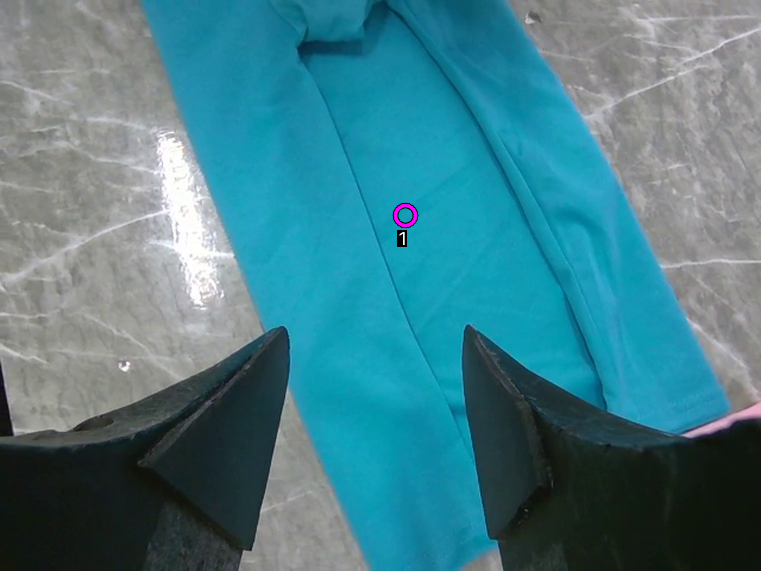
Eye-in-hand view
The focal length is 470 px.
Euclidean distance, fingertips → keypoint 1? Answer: About 0.188m.
